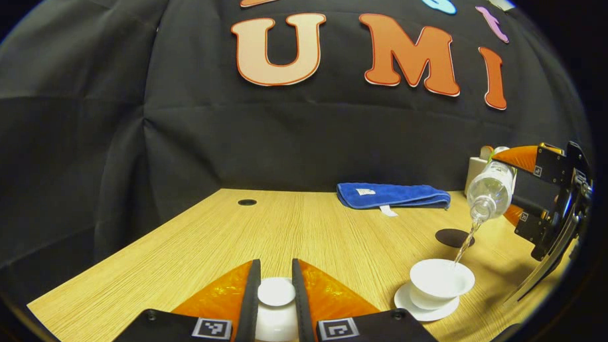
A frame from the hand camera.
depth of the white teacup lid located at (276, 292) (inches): 4.0
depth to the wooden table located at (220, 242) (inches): 13.8
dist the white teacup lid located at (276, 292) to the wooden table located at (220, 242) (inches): 11.5
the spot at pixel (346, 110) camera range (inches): 25.1
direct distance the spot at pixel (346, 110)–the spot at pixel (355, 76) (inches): 5.3
